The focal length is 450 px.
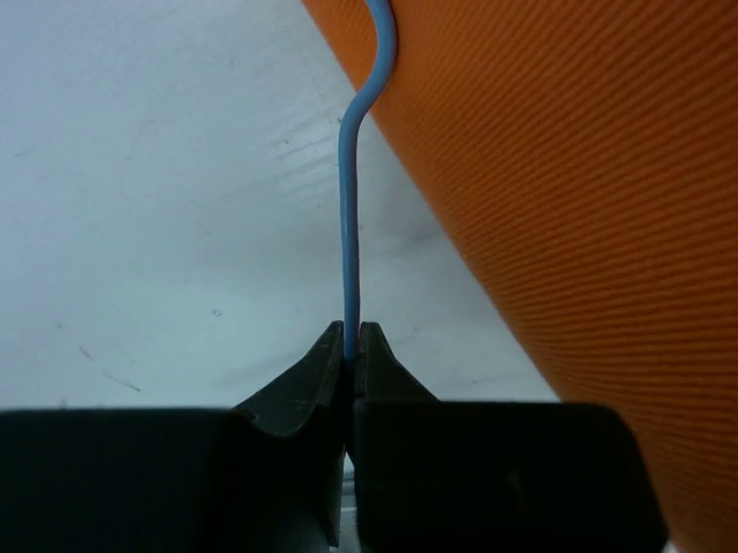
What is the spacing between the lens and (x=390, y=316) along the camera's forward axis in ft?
0.633

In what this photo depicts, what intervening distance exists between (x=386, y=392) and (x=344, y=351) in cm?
3.8

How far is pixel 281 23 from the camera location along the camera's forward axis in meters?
0.124

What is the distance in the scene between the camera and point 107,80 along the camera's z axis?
0.142 m

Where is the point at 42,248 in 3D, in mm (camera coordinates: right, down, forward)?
(-145, -15, 195)

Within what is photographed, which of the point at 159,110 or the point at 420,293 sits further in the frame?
the point at 420,293

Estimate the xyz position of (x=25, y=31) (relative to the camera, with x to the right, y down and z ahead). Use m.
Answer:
(-0.105, -0.076, 0.136)

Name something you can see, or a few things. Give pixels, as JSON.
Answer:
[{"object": "hanger", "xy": [349, 230]}]

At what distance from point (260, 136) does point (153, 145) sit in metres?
0.040

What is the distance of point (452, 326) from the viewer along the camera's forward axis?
19.2cm

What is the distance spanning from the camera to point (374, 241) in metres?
0.169

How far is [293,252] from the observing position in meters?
0.178

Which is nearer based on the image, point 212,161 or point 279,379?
point 279,379

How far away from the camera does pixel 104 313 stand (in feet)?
0.721

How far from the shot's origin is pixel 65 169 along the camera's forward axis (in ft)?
0.546

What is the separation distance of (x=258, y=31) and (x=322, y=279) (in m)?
0.092

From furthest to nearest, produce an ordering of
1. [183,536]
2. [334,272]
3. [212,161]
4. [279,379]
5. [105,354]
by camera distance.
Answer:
[105,354], [334,272], [212,161], [279,379], [183,536]

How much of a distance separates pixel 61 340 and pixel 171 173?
142 mm
